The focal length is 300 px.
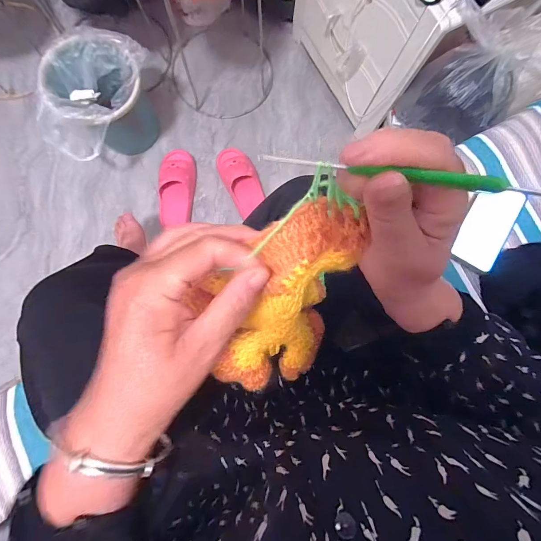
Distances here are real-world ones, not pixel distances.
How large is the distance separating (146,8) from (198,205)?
2.552ft

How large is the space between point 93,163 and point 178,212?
0.358 meters

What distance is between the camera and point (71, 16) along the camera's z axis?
1173mm

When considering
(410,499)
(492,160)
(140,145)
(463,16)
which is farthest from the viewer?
(140,145)

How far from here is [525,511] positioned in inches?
5.67

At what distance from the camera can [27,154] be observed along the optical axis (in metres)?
1.073

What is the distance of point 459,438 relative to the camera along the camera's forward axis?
19.1 cm

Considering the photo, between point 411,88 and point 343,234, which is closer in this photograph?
point 343,234

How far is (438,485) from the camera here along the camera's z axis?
0.529ft

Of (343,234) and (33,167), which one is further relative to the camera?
(33,167)

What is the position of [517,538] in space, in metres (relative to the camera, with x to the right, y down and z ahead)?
(0.111, 0.120, 0.136)

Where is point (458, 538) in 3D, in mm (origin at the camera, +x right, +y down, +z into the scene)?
(91, 128, 147)

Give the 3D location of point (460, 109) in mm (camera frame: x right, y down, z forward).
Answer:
(442, -375, 656)

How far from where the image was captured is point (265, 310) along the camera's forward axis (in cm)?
24.8

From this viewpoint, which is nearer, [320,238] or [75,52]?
[320,238]

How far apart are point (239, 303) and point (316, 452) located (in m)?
0.113

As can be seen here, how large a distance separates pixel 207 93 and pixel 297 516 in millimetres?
1234

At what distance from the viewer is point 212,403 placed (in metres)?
0.348

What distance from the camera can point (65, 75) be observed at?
859mm

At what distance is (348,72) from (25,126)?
1.142 meters

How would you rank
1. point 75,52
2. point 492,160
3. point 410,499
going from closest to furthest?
point 410,499, point 492,160, point 75,52

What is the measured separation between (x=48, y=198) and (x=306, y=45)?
3.553 ft

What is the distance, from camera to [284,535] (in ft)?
0.543
